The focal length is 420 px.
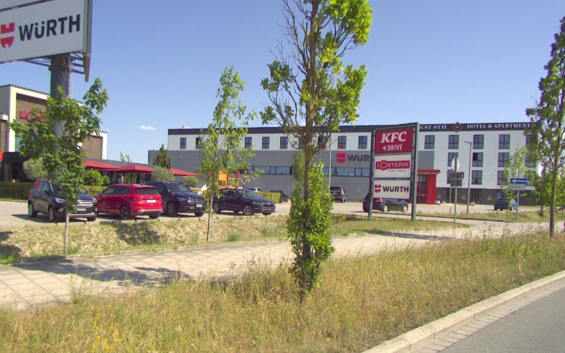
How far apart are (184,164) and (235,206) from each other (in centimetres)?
4390

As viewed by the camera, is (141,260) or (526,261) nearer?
(141,260)

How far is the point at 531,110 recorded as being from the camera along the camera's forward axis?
46.7 feet

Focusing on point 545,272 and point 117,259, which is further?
point 545,272

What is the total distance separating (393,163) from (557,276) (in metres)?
13.0

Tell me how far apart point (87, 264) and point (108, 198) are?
12.6 meters

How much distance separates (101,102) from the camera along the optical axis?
1169cm

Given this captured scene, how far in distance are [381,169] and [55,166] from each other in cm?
1517

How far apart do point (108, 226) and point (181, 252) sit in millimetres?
8608

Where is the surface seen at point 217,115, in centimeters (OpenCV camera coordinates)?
(-233, -208, 1502)

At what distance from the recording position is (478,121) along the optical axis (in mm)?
83452

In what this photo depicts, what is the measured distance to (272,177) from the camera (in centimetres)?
6183

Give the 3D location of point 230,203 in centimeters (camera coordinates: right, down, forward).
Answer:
(-302, 148, 2384)

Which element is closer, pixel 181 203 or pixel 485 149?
pixel 181 203

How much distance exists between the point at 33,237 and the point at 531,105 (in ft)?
54.1

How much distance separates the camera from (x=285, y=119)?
216 inches

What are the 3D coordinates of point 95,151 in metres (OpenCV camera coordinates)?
(-20.49, -2.64, 44.33)

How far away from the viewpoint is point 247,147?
14929 mm

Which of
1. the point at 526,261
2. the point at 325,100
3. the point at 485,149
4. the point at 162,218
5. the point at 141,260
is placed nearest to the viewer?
the point at 325,100

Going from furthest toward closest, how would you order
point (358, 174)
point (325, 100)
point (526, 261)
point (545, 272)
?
1. point (358, 174)
2. point (526, 261)
3. point (545, 272)
4. point (325, 100)

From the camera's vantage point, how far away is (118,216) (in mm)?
19530

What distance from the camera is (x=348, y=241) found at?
39.8 ft

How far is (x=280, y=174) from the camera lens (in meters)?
61.6
